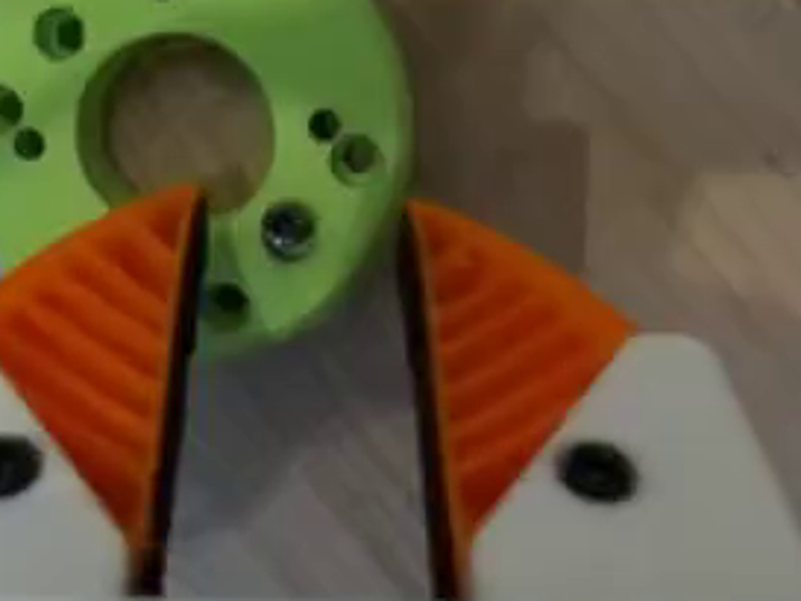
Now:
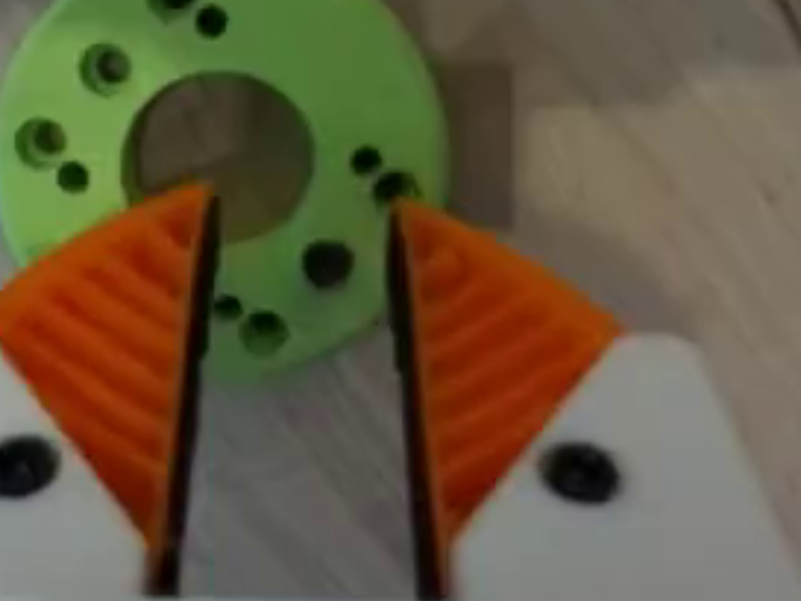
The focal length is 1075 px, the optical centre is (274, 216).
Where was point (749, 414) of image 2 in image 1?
[759, 403]
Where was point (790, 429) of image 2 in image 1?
out of view
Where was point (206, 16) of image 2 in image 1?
out of view
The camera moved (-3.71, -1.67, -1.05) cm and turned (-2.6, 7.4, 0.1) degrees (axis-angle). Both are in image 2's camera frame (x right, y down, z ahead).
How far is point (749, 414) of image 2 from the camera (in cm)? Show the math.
Same point in image 1: (759, 403)
Lens distortion: small
Without the rotation = (759, 403) rotated by (2.6, -7.4, -0.1) degrees = (598, 345)
Parallax in x = 598 - 749 = -151 px
Pixels from centre = 598 - 274 = 324 px
Depth = (focal length * move right - pixels from centre * move ahead) / parallax = (1075 * (-3.71) - 324 * (-1.05)) / (-151) = (-3988.25 - (-340.2)) / (-151) = -3648.05 / (-151) = 24.2 cm
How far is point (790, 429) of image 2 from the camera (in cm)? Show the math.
Same point in image 1: out of view, so can't triangulate
Depth ~ 24.2 cm
